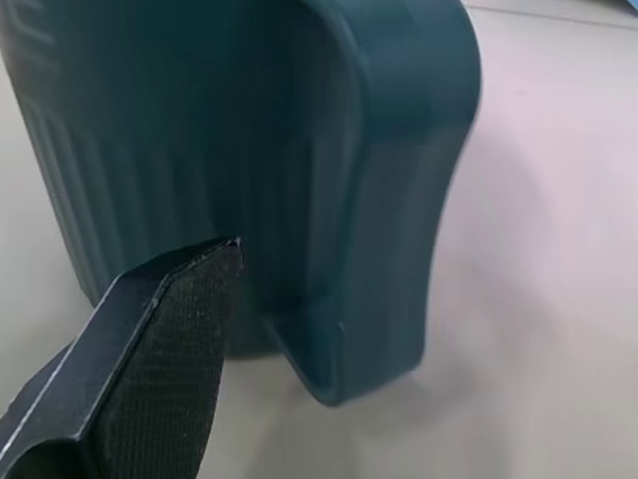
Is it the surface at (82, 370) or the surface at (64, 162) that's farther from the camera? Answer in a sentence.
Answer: That would be the surface at (64, 162).
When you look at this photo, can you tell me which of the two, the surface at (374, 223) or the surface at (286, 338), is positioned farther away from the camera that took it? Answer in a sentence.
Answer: That would be the surface at (286, 338).
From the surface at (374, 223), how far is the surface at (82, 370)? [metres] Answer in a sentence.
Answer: I'd say 0.040 metres.
